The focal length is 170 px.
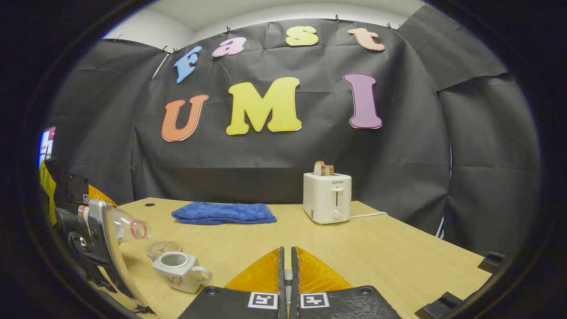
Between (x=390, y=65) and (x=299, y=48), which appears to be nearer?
(x=390, y=65)

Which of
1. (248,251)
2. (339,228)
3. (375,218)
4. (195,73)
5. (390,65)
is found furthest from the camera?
(195,73)

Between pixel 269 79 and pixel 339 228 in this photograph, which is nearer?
pixel 339 228

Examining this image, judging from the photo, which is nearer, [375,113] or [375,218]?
[375,218]

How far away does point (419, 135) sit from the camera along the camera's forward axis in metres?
0.58

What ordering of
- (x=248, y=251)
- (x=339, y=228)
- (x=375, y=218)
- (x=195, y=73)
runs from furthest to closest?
(x=195, y=73)
(x=375, y=218)
(x=339, y=228)
(x=248, y=251)

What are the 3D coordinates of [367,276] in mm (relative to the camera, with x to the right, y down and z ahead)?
(140, 218, 191)

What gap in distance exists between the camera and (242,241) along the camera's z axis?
1.183ft

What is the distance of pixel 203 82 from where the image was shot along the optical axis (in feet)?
2.79

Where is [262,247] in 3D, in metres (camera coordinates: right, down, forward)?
(-0.049, 0.225, 0.333)

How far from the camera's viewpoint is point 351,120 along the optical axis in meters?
0.67

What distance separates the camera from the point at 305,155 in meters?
0.72

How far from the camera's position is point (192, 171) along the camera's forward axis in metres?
0.76

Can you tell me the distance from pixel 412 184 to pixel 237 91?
3.269 feet

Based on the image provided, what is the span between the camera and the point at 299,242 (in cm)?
35.7

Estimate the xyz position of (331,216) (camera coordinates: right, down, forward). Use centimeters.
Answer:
(14.3, 19.1, 46.5)

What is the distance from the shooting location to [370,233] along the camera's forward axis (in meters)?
0.37

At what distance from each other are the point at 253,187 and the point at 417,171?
0.75 meters

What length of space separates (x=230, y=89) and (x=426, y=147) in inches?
40.38

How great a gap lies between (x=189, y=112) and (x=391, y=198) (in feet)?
3.78

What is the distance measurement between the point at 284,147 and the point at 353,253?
1.809 feet

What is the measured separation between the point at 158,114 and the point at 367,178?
4.170 ft

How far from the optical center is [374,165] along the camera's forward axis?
0.67 meters
